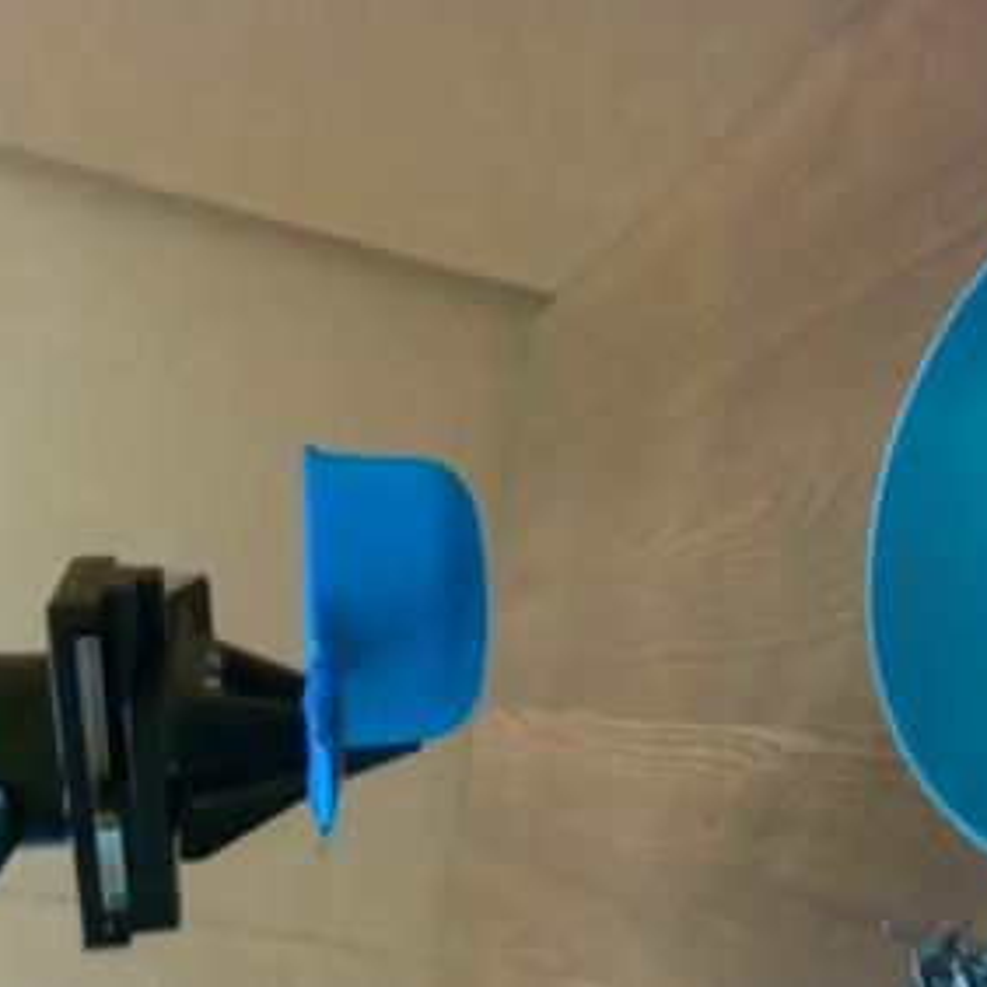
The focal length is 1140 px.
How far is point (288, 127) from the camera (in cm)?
78.4
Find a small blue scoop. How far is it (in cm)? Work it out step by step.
Pixel: (397, 540)
Opposite edges: (309, 640), (484, 640)
Size in pixels = 484 - 309 = 175 px
Real size ≈ 4.7 cm
Distance = focal length * real size / size in pixels = 1140 * 4.7 / 175 = 30.6 cm
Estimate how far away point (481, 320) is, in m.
1.017
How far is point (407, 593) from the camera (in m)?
0.302
